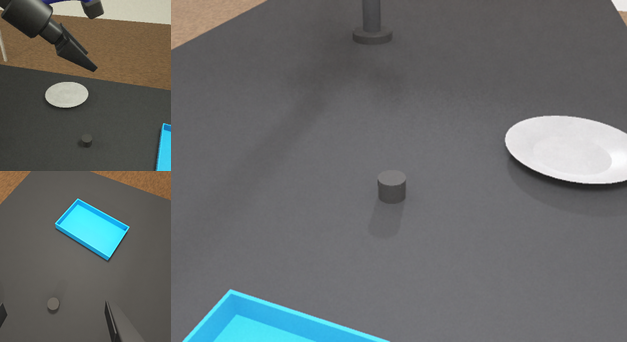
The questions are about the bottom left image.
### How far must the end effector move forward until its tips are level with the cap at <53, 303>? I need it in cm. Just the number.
20.3

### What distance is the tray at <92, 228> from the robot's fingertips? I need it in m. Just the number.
0.429

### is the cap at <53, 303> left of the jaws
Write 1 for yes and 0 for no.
1

